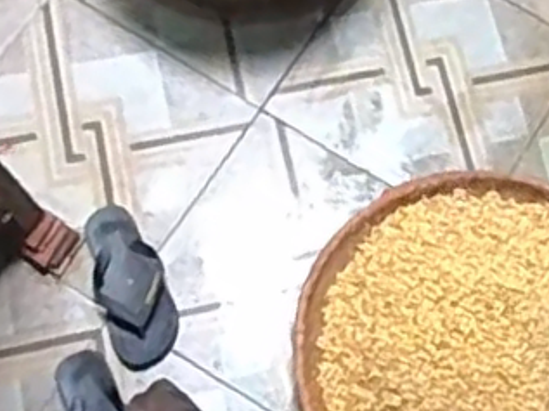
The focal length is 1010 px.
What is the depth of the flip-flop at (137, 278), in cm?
153.8
